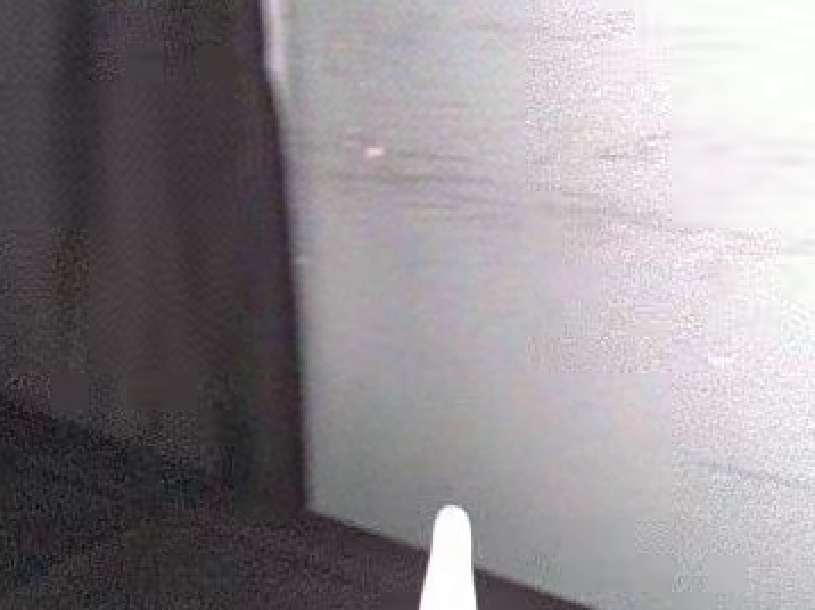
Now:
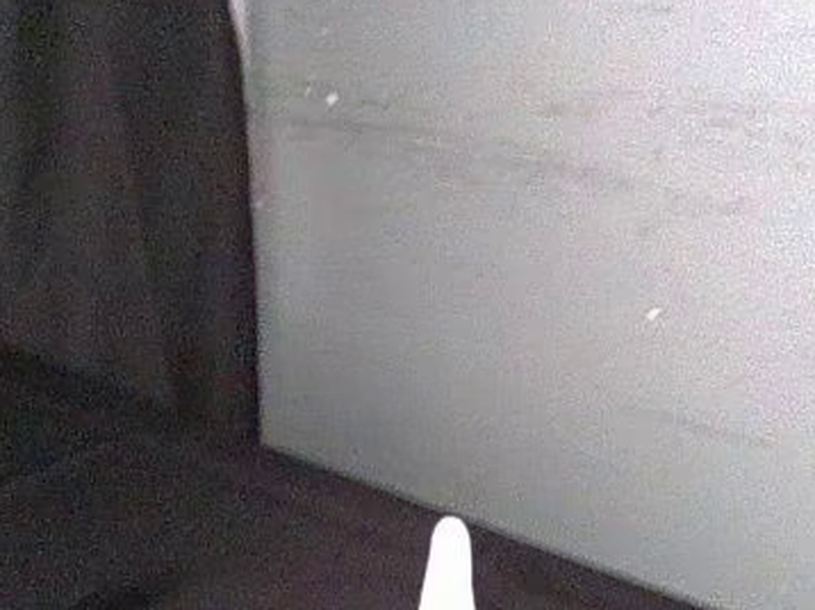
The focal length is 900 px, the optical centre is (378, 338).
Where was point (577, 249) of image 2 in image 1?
[636, 296]
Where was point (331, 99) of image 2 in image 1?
[373, 151]
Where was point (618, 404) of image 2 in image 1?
[687, 457]
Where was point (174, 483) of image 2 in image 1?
[227, 563]
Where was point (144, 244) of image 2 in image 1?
[186, 307]
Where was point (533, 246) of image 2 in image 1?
[590, 295]
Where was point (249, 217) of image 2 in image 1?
[292, 275]
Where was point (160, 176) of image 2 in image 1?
[201, 237]
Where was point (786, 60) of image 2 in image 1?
out of view
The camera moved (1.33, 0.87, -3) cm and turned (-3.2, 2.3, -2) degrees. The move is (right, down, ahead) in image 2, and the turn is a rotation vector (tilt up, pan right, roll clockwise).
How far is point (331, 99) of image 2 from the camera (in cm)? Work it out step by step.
Same point in image 1: (373, 151)
Lens distortion: small
Without the rotation = (373, 151) rotated by (3.2, -2.3, 2) degrees = (344, 97)
Shift in x = 344 − 331 = 13 px
Pixels from centre = 344 − 378 = -34 px
Depth = (focal length × move right − pixels from centre × move ahead) ÷ shift = (900 × 1.33 − (-34) × (-3)) ÷ 13 = (1197 − 102) ÷ 13 = 1095 ÷ 13 = 84.2 cm
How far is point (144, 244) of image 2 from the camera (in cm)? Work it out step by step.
Same point in image 1: (186, 307)
Lens distortion: small
Without the rotation = (186, 307) rotated by (3.2, -2.3, 2) degrees = (149, 249)
Shift in x = 149 − 144 = 5 px, too small to triangulate
Depth by eye ≈ 90.0 cm
